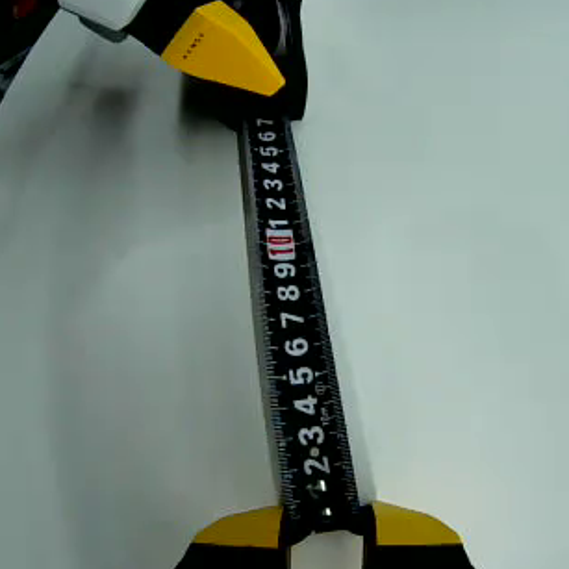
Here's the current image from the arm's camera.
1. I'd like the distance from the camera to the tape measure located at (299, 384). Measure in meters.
0.117m from the camera.
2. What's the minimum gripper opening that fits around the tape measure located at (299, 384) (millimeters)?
22mm wide.
